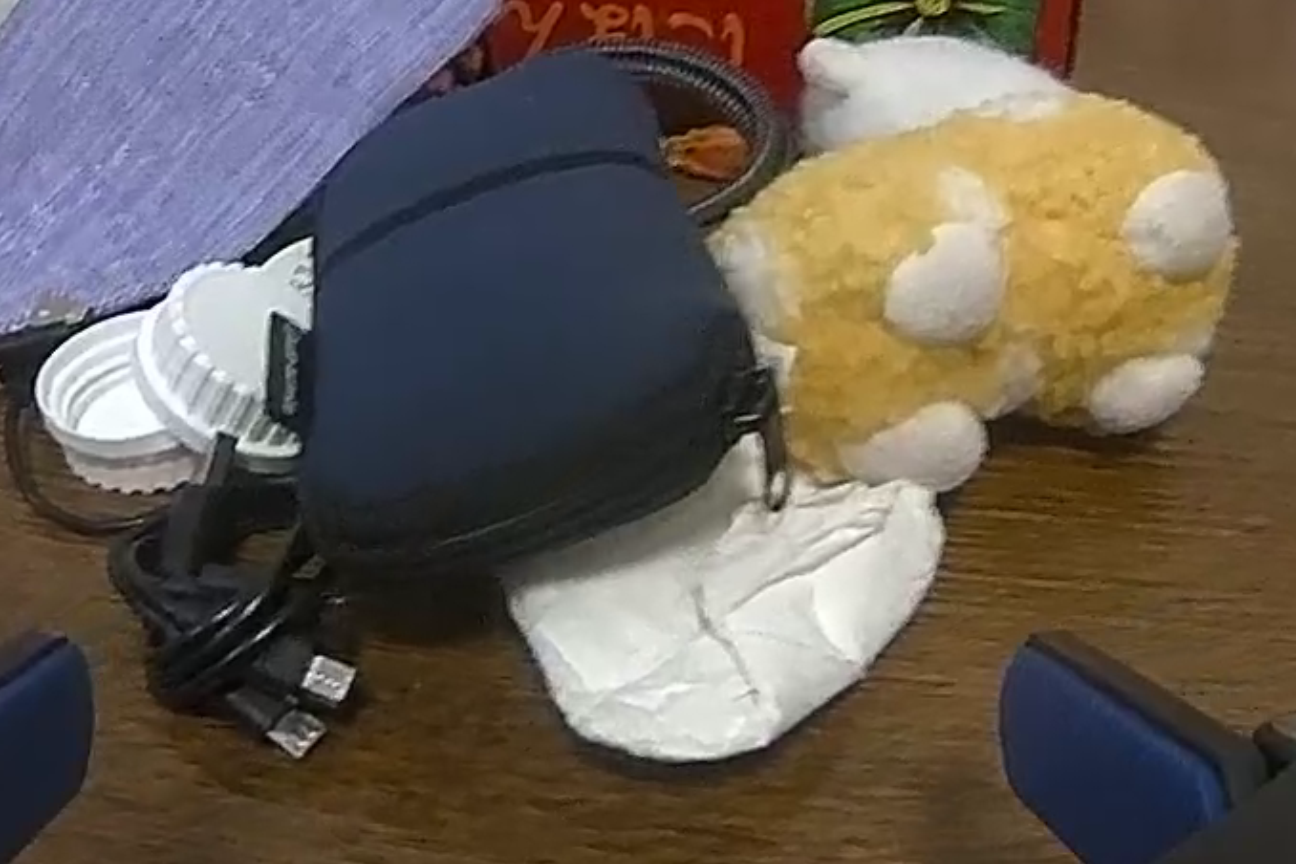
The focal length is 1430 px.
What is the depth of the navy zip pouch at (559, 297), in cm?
22.3
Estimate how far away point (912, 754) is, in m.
0.20
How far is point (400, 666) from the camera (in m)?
0.22
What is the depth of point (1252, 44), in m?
0.42
